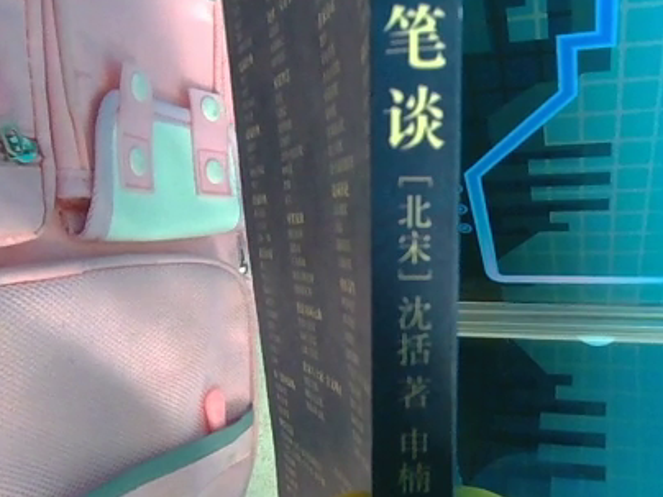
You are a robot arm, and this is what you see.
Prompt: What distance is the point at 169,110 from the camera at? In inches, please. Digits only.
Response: 12.8

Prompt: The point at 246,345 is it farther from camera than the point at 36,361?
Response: yep

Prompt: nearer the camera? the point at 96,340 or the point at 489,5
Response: point at 96,340

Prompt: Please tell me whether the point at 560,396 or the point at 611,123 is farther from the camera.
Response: point at 560,396

